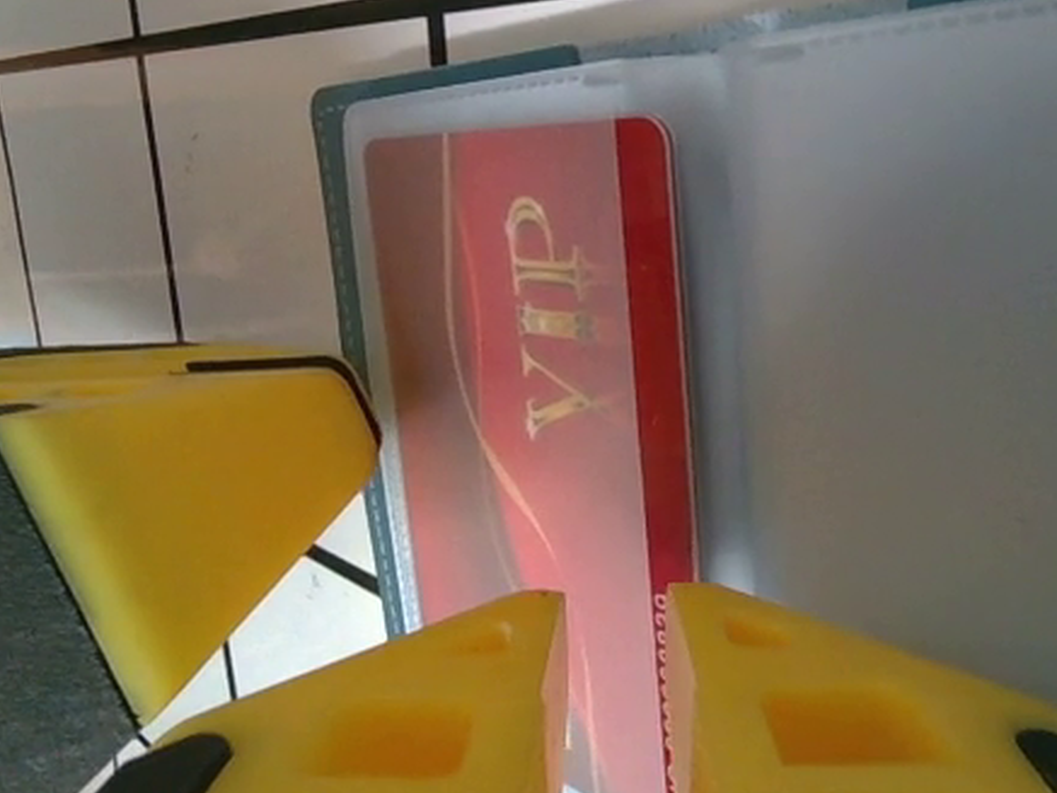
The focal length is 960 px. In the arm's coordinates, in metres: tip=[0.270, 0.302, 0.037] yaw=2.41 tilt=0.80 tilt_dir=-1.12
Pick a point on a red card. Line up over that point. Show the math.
Red card: at (513, 346)
Where the gripper would land: (698, 587)
Offset right in the image ≈ -0.026 m
Offset up in the image ≈ 0.022 m
Image right, in the arm's axes = (cos(yaw), sin(yaw)) = (cos(2.41), sin(2.41)) = (-0.744, 0.668)
Image up, in the arm's axes = (-sin(yaw), cos(yaw)) = (-0.668, -0.744)
Move = offset right * image right + offset up * image up = -0.026 * (-0.744, 0.668) + 0.022 * (-0.668, -0.744) = (0.005, -0.034) m
Goal = tip + move = (0.270, 0.302) + (0.005, -0.034) = (0.275, 0.268) m
Distance to move = sqrt(0.005^2 + (-0.034)^2) = 0.034 m
Lined up before moving (within 0.02 m)? 0.034 >= 0.02, so no
